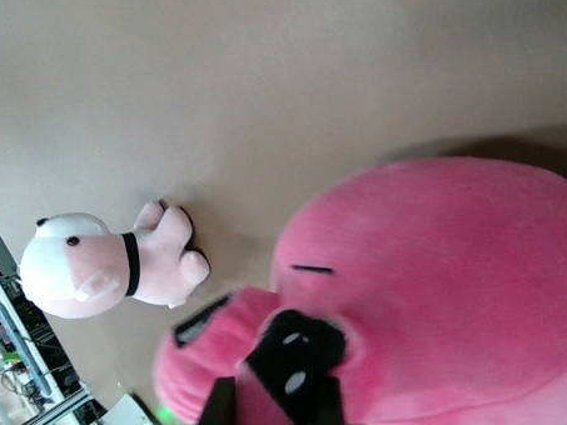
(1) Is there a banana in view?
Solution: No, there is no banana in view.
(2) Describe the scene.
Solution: A small light pink and white plush dog with a black collar lies on a plain beige surface. A larger, brighter pink plush item fills the lower right, close to the camera and partly behind a dark gripper. Some equipment and cables are visible at the lower left.
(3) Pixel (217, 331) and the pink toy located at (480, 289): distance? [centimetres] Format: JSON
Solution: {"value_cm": 10.1}
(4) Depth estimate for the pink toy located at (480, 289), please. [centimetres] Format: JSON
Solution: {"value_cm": 17.3}
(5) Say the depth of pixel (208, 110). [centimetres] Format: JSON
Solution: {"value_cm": 44.4}
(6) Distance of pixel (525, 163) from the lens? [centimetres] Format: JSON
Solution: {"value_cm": 25.2}
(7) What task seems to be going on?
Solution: Handling plush toys with a gripper
